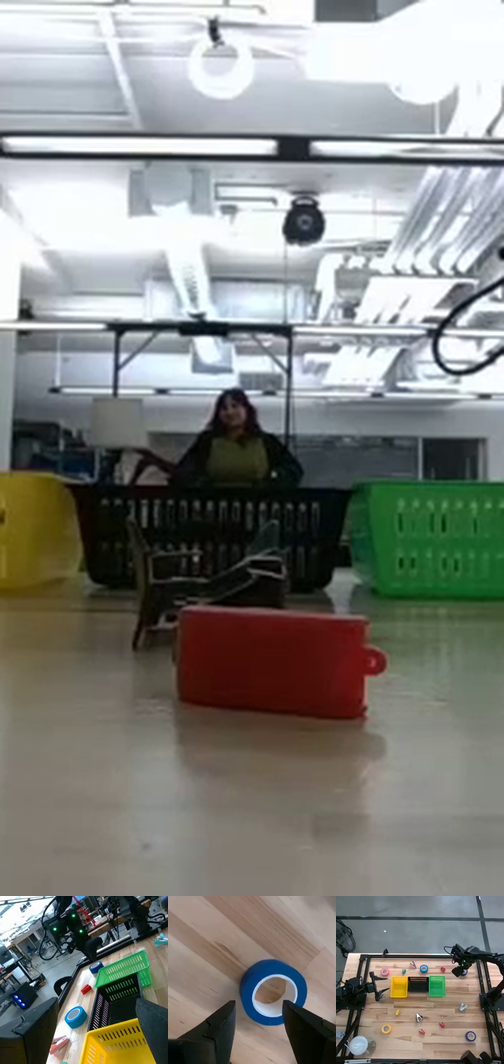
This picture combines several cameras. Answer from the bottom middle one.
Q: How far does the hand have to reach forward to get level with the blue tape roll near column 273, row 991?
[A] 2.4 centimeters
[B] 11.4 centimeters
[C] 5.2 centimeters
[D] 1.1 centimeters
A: C
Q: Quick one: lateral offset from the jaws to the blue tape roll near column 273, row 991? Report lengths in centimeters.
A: 1.9 centimeters to the right
